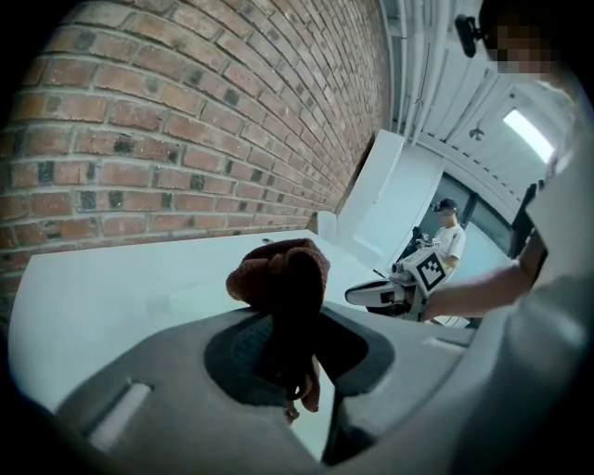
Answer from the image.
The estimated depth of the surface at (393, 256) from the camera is 2.253 m.
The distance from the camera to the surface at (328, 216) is 1.176 m.
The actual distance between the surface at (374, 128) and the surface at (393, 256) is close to 2.096 m.
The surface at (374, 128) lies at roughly 1.143 m from the camera.
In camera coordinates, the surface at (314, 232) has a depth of 1.022 m.
